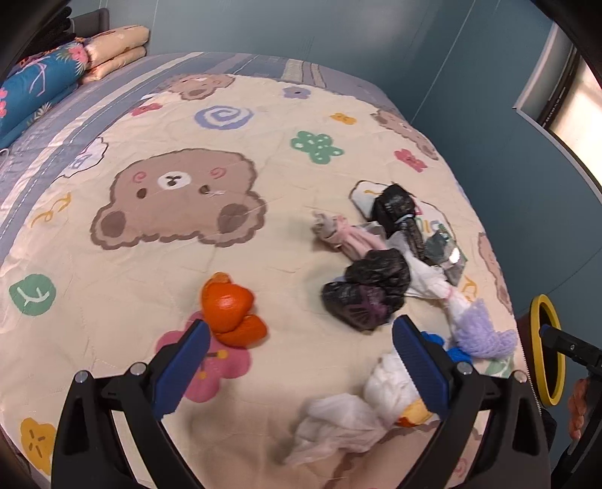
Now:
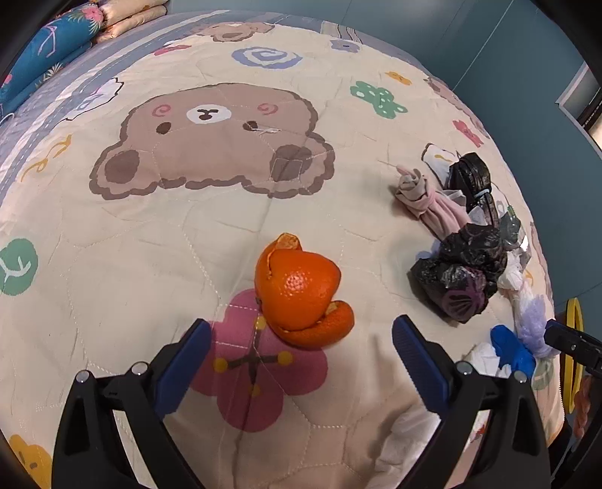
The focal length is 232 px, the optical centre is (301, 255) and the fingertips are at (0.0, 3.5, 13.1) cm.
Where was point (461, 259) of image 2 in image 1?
[357, 280]
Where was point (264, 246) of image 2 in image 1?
[205, 281]
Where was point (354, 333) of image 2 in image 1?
[273, 339]
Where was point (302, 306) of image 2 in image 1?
[224, 318]
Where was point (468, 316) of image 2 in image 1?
[372, 325]
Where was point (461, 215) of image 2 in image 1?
[375, 242]
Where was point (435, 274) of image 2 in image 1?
[337, 293]
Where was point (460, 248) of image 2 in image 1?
[357, 271]
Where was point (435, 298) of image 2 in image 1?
[340, 312]
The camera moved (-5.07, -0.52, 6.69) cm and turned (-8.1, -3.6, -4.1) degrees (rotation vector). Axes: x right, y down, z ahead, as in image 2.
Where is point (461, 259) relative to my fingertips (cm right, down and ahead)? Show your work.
In image 1: (357, 280)
Lens distortion: too large to triangulate
Depth by eye ≈ 13.7 cm
Right of the camera ≈ 11.4 cm
Down from the camera ≈ 0.3 cm
From the fingertips = (right, down, depth) − fingertips = (11.4, 0.3, 13.7) − (0.0, 3.5, 13.1) = (11.4, -3.2, 0.6) cm
If I closed now, would that point be between the fingertips? no
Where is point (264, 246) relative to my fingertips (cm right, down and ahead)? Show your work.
In image 1: (205, 281)
Lens distortion: too large to triangulate
Depth by eye ≈ 15.1 cm
Right of the camera = (x − centre x) × depth / focal length = (264 − 301) × 15.1 / 232 = -2.4 cm
Down from the camera = (y − centre y) × depth / focal length = (246 − 255) × 15.1 / 232 = -0.6 cm
From the fingertips = (right, down, depth) − fingertips = (-2.4, -0.6, 15.1) − (0.0, 3.5, 13.1) = (-2.4, -4.1, 2.0) cm
If I closed now, would that point be between the fingertips? no
